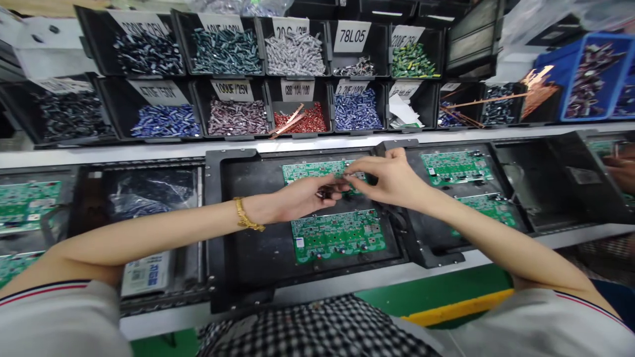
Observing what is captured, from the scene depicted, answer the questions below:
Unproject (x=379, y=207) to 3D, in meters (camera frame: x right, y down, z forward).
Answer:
(0.125, 0.072, 0.301)

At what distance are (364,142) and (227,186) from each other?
0.295 metres

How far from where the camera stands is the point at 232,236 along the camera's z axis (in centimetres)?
26.1

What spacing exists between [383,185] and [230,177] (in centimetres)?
25.5

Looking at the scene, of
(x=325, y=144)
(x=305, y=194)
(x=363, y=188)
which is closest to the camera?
(x=305, y=194)

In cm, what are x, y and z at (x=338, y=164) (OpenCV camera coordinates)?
(4.6, -3.9, 31.2)

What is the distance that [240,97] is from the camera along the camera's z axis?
1.023 ft

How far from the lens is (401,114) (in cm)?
35.7

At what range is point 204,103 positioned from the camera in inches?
11.37

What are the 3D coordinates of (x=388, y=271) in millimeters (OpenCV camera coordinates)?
(124, 208, 265)

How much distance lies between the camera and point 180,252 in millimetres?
344

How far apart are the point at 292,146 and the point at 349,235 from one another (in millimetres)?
247

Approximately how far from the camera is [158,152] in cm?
27.9

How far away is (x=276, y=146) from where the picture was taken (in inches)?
11.97

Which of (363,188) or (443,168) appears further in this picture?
(443,168)

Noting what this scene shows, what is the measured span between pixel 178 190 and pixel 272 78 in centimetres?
35.6

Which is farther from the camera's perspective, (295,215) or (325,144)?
(325,144)

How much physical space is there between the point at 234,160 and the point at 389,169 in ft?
0.861

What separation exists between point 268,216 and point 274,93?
31.9cm

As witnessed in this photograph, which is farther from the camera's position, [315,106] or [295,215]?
[315,106]

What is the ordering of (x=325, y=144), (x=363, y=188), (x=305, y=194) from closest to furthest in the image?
(x=305, y=194), (x=363, y=188), (x=325, y=144)

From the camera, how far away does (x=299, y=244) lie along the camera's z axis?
10.59 inches

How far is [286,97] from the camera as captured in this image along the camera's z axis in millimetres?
325
